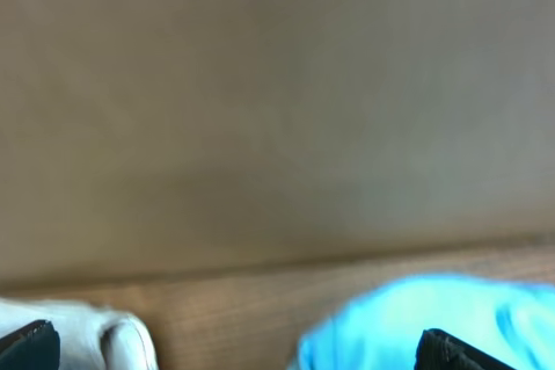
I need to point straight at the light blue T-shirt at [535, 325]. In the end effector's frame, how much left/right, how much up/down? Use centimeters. Move 17.0 cm right and 8.1 cm down.
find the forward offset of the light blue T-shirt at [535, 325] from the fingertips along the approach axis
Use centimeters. 9.2 cm more.
